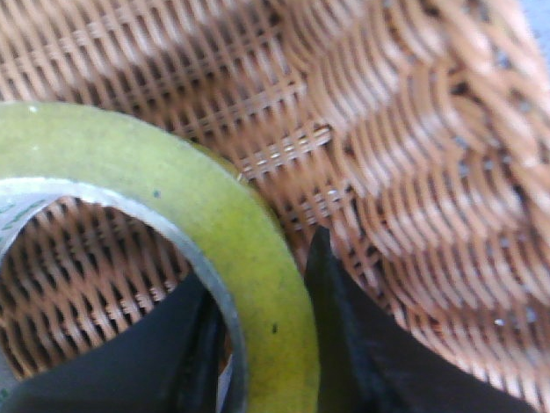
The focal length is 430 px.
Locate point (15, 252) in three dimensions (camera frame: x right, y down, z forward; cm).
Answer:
(-9.1, 1.6, 15.3)

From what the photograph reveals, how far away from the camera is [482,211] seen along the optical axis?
106mm

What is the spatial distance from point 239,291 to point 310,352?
2.2 centimetres

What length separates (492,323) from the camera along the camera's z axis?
0.392 feet

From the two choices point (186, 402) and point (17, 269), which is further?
point (17, 269)

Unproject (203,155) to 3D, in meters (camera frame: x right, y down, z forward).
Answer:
(-0.015, -0.010, 0.088)

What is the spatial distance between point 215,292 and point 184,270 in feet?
0.21

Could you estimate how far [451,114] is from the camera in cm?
10.1

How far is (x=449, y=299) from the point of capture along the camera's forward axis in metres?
0.13

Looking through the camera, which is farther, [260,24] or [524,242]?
[260,24]

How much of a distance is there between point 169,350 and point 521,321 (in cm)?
8.8

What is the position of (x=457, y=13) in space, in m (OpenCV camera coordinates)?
(0.038, -0.041, 0.090)

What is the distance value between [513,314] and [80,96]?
5.93 inches

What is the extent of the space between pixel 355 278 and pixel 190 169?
8.1cm

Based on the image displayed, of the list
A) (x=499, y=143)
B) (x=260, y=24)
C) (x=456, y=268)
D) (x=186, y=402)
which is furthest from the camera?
(x=260, y=24)

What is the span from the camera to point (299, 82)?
14.5 cm

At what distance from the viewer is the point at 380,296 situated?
0.15m

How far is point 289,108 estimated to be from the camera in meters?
0.15

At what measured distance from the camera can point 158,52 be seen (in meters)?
0.15

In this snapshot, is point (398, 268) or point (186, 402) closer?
point (186, 402)

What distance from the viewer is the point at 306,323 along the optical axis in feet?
0.32

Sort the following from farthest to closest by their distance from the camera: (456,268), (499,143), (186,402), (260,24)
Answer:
(260,24) → (456,268) → (499,143) → (186,402)

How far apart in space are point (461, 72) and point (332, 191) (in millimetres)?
62
